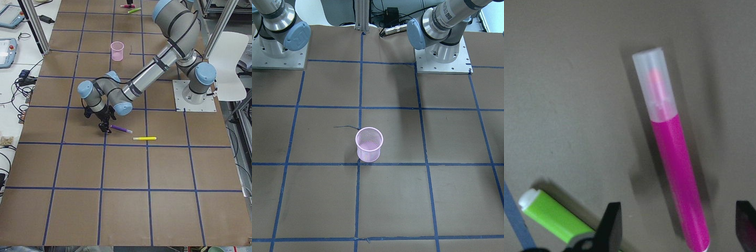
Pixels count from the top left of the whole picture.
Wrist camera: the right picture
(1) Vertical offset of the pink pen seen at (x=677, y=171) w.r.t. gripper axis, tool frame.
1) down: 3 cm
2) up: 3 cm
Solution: 2
